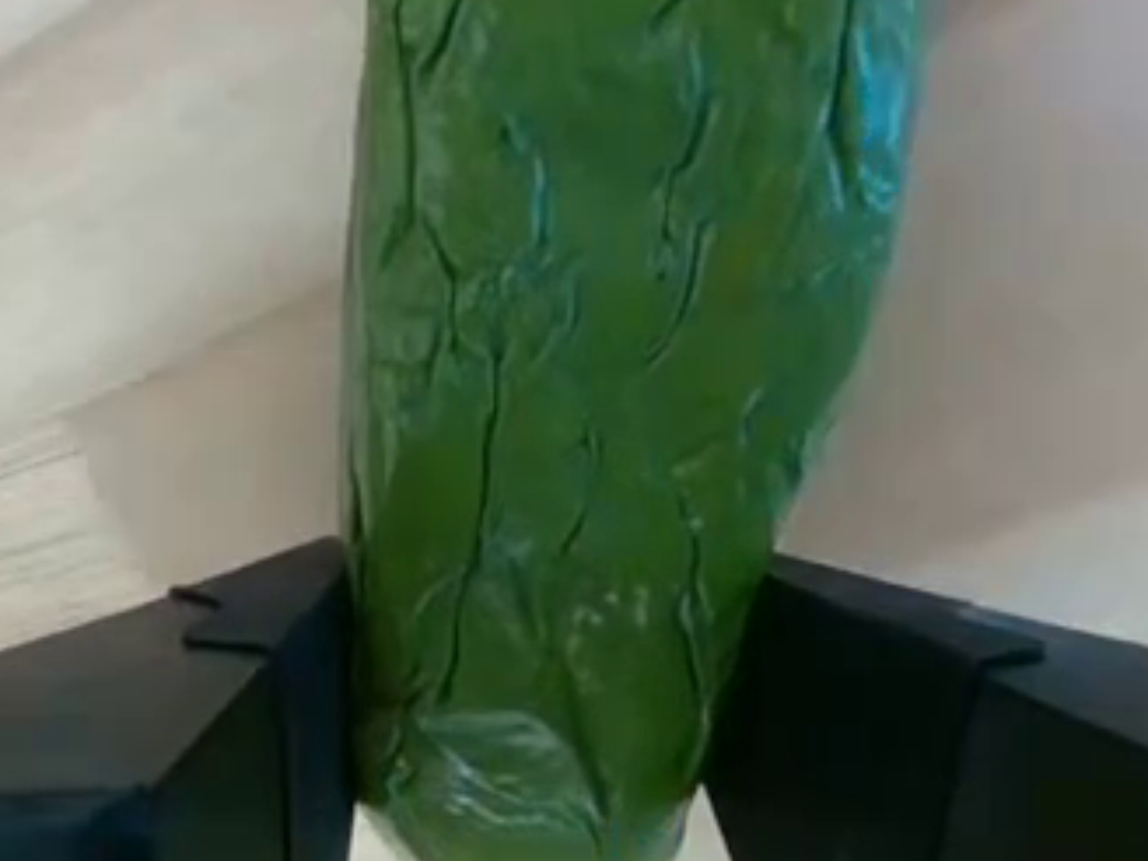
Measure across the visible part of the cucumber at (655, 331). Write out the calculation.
Real size ≈ 3.7 cm
Edge pixels: (347, 301), (858, 352)
Size in pixels = √((858 - 347)² + (352 - 301)²) = 514 px
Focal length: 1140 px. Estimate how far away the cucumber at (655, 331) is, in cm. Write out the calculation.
Depth = focal length · real size / size in pixels = 1140 · 3.7 / 514 = 8.2 cm
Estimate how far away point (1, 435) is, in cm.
11.5
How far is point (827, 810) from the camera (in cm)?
7.8
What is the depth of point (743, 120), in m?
0.072
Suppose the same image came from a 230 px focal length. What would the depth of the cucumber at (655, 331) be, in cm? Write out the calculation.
Depth = focal length · real size / size in pixels = 230 · 3.7 / 514 = 1.7 cm
